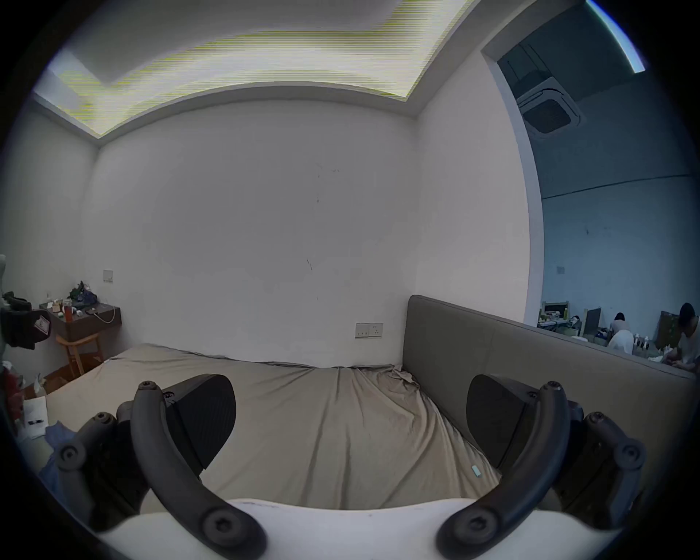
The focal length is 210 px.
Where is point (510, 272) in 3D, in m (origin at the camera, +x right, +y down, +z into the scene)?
(0.562, -0.028, 0.585)

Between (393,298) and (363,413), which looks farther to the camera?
(393,298)

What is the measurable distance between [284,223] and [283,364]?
87.6 cm

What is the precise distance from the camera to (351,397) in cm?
93.6

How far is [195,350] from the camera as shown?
1.104m

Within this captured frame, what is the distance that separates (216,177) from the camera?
105.7cm

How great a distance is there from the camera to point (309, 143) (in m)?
1.153

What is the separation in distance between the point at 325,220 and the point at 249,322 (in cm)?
77.8

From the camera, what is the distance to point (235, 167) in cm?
107.7

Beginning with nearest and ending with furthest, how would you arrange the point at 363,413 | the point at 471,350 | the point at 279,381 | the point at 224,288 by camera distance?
the point at 471,350, the point at 363,413, the point at 279,381, the point at 224,288

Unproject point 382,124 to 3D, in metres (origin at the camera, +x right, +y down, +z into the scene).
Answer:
(0.235, -1.140, 1.224)

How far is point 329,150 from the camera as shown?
46.42 inches

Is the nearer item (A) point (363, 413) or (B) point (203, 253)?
(A) point (363, 413)

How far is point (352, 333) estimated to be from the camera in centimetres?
128.6

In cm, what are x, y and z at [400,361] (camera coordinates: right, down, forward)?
(35.1, 56.9, 135.5)

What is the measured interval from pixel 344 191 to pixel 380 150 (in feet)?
1.366

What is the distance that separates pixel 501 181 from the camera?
0.593 m

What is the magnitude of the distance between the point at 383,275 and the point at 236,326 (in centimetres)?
98.0

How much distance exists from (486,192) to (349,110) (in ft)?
3.774

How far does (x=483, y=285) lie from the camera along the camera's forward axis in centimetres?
72.3

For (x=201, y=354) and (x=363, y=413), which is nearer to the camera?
(x=363, y=413)

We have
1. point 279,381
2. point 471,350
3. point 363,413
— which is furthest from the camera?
point 279,381

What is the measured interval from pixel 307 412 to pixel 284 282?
730 mm
